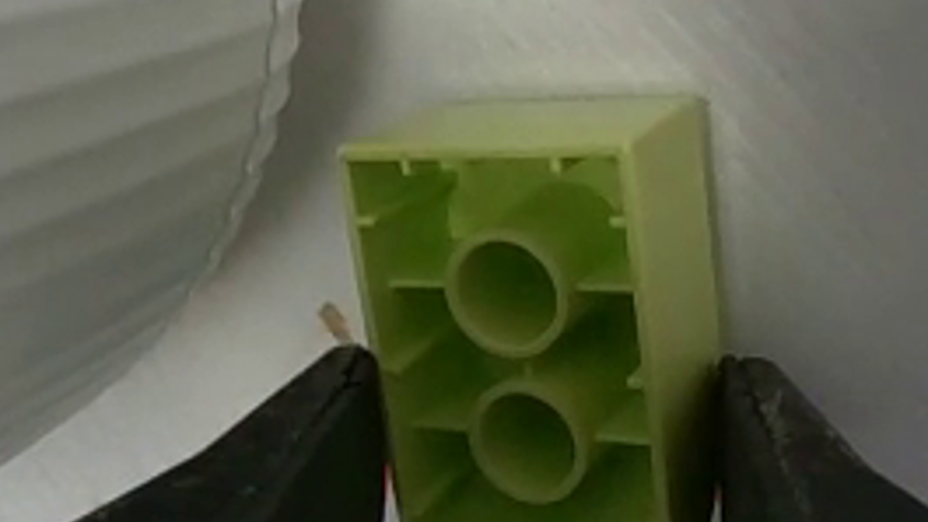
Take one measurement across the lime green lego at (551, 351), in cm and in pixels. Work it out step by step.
Physical size ≈ 3.5 cm
Opposite edges: (383, 364), (718, 339)
Size in pixels = sqrt((718 - 383)^2 + (364 - 339)^2) = 336 px
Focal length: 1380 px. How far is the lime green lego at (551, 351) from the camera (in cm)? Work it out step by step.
Depth = focal length * physical size / size in pixels = 1380 * 3.5 / 336 = 14.4 cm
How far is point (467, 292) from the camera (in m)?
0.14
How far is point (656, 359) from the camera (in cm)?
13.1
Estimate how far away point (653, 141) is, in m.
0.13
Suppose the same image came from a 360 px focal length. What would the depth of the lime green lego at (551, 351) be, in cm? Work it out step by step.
Depth = focal length * physical size / size in pixels = 360 * 3.5 / 336 = 3.8 cm
